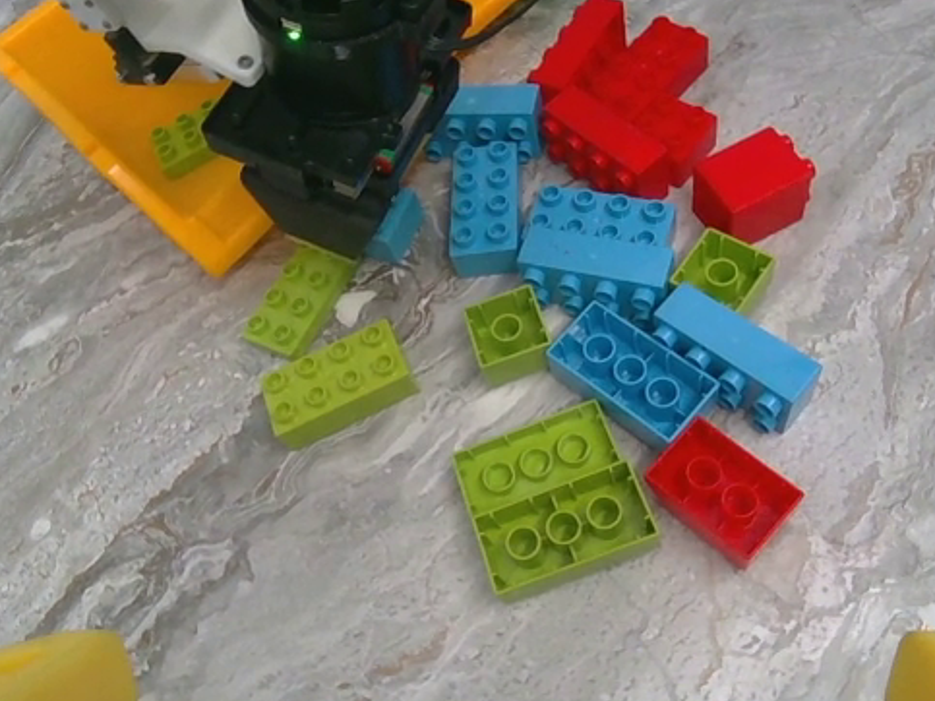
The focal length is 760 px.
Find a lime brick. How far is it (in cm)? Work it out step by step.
Pixel: (179, 138)
Edge pixels: (178, 117), (202, 164)
Apparent size = √((202 − 178)² + (164 − 117)²) = 53 px
Actual size ≈ 3.1 cm
Distance = focal length × actual size / apparent size = 760 × 3.1 / 53 = 44.5 cm
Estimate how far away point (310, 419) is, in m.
0.33
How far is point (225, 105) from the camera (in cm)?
27.7
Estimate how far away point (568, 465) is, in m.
0.30
